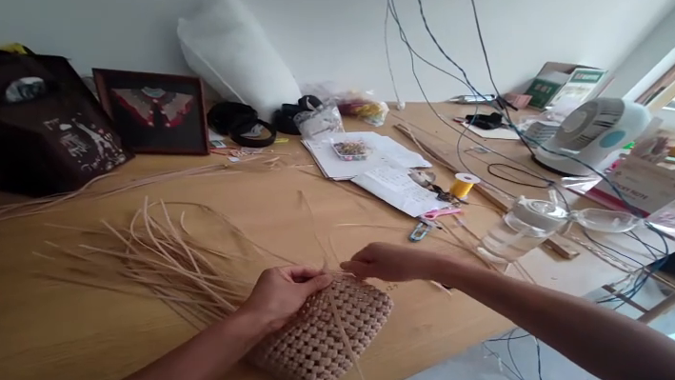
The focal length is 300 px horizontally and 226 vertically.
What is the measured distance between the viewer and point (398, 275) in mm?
308

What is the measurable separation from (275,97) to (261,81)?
0.065 meters

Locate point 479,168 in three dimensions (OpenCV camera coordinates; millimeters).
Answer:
(436, -80, 977)

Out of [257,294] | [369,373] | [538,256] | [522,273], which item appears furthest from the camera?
[538,256]

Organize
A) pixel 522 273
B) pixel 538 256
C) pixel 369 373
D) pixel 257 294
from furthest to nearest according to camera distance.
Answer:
pixel 538 256
pixel 522 273
pixel 369 373
pixel 257 294

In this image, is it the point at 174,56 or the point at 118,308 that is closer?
the point at 118,308

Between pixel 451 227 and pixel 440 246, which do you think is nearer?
pixel 440 246

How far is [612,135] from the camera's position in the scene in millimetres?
965

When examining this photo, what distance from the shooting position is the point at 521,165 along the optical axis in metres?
1.045

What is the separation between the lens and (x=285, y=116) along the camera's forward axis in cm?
104.5

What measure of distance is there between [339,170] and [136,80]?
20.85 inches

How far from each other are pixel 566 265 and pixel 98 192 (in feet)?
3.169

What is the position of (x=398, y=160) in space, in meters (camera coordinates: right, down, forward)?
(0.175, -0.108, 0.909)

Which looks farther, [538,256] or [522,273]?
[538,256]

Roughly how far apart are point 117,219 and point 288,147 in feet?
1.770

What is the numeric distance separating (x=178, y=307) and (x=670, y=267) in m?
1.664

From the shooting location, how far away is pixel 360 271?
1.132 ft

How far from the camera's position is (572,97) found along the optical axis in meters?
1.951

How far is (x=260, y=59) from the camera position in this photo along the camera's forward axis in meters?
0.983

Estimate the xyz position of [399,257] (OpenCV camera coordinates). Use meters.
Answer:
(0.067, 0.095, 0.308)

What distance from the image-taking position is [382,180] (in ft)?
2.520

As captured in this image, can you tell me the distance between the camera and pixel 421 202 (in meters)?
0.713

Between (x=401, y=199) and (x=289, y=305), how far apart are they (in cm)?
48.5
